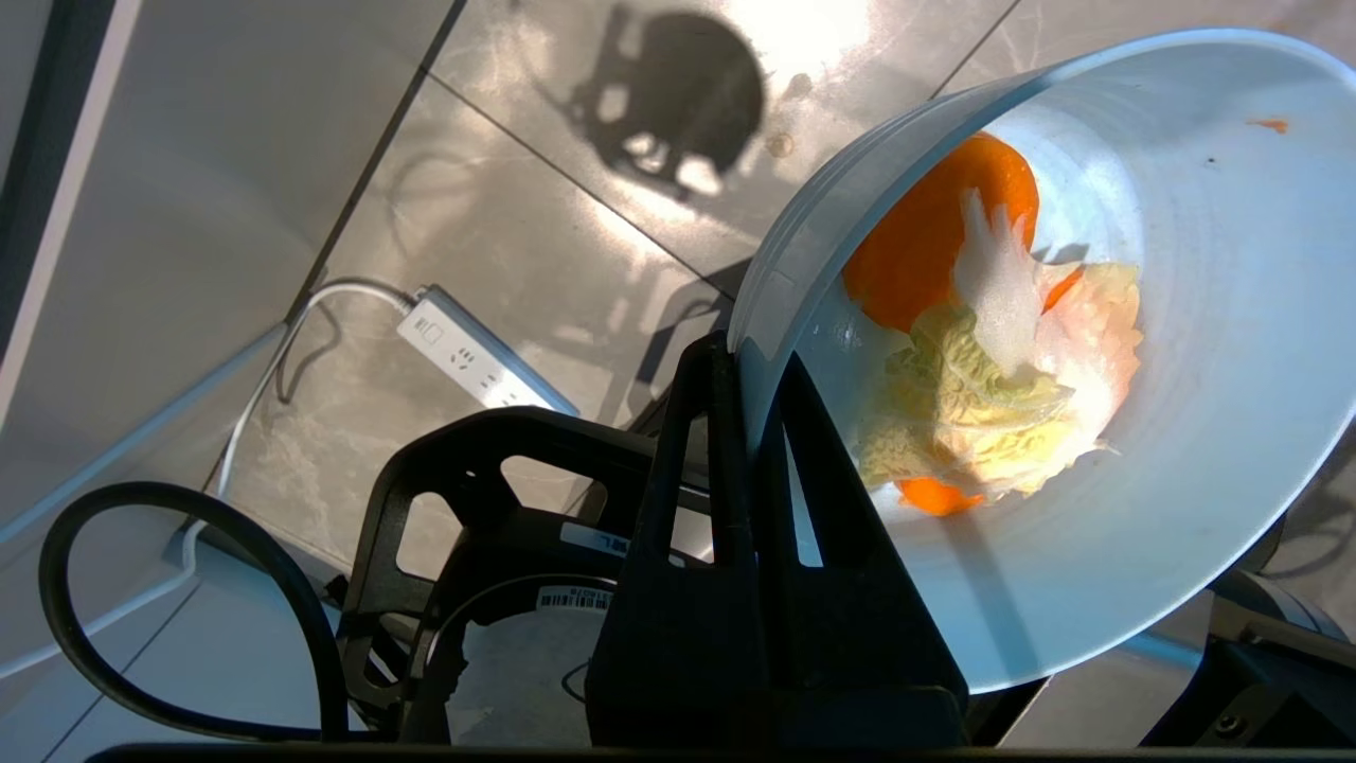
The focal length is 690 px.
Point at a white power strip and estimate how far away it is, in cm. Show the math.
Position in the image: (440, 330)
Edge pixels: (467, 390), (506, 345)
Apparent size = √((506 - 467)² + (390 - 345)²) = 60 px
Actual size ≈ 6.2 cm
Distance = focal length × actual size / apparent size = 690 × 6.2 / 60 = 71.3 cm
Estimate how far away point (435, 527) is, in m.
0.857
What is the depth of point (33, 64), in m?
0.223
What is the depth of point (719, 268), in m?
0.692
